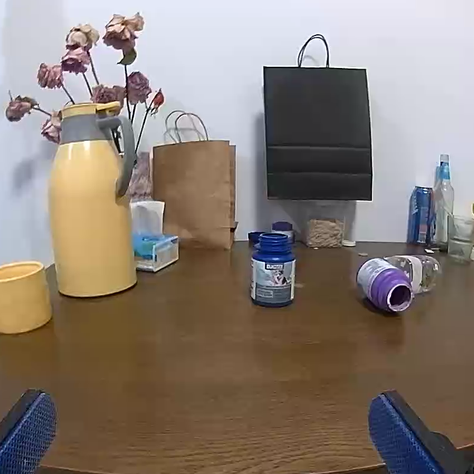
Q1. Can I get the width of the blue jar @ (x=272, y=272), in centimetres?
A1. 6.2 cm

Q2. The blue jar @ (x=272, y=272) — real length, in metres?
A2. 0.106 m

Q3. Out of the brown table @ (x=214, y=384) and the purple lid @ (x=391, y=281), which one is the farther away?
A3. The purple lid

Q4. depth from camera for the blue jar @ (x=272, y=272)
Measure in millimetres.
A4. 508 mm

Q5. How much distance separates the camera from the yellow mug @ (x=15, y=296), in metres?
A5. 0.435 m

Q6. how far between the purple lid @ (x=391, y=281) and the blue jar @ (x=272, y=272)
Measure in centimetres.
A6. 16.8 cm

